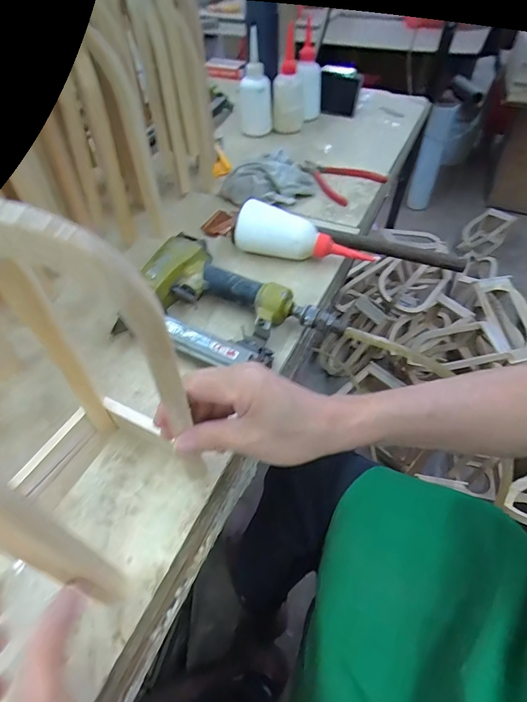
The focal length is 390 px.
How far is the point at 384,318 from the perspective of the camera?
1.10 metres

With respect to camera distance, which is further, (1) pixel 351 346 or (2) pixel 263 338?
(1) pixel 351 346

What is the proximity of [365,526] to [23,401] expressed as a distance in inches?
14.66

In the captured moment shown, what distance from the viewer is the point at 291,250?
1.638 ft

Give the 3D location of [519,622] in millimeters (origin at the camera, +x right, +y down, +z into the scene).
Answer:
(213, 225, 324)

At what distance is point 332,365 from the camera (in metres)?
1.23

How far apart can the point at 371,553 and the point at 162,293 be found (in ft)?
1.18

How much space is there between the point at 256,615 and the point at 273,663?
77 millimetres

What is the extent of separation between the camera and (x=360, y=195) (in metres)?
0.63

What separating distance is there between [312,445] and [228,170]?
22.92 inches

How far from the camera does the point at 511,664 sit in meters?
0.29

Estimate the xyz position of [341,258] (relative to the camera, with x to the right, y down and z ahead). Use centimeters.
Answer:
(10.2, -12.0, 50.7)

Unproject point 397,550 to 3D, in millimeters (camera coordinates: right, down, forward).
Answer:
(140, 209, 407)

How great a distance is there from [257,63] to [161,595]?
0.86m

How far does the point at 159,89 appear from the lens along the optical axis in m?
0.52

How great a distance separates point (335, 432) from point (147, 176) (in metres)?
0.43

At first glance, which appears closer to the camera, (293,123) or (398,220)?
(293,123)

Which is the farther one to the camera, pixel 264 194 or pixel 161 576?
pixel 264 194

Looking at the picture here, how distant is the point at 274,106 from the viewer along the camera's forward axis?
818 mm

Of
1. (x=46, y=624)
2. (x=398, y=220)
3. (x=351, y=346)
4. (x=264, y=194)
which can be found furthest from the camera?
(x=398, y=220)

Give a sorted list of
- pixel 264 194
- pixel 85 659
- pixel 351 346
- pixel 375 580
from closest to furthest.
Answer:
pixel 85 659, pixel 375 580, pixel 264 194, pixel 351 346

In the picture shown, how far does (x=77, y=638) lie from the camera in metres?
0.26

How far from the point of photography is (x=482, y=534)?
15.66 inches
